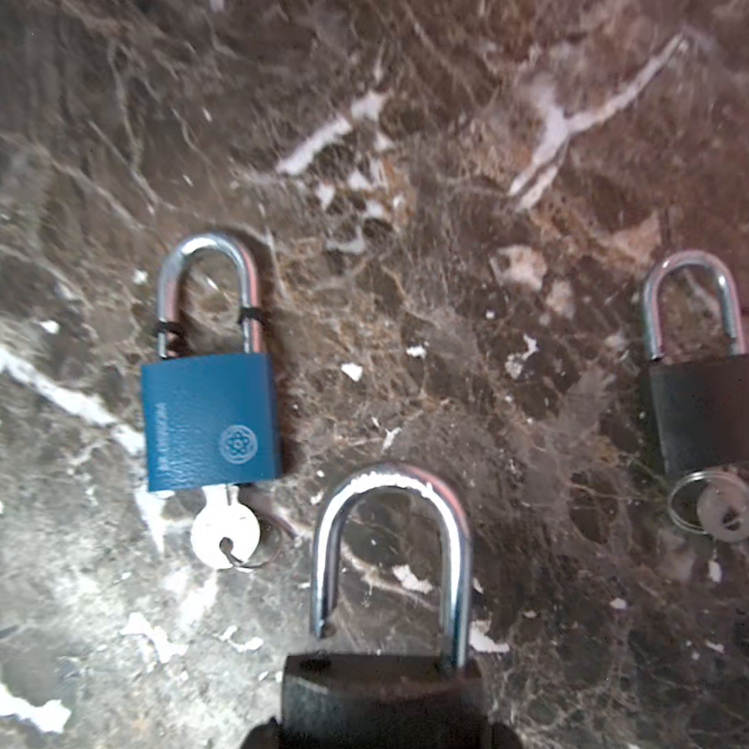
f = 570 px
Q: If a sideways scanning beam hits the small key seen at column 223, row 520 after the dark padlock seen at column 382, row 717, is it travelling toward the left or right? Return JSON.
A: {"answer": "left"}
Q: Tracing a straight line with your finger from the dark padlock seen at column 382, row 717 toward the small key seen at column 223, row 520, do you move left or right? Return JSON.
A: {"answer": "left"}
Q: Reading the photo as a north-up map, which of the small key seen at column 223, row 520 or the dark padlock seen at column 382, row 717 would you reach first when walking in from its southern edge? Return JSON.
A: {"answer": "the dark padlock"}
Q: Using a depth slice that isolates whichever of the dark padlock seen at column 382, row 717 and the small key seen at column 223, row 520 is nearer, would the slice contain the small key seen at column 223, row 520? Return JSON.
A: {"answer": "no"}
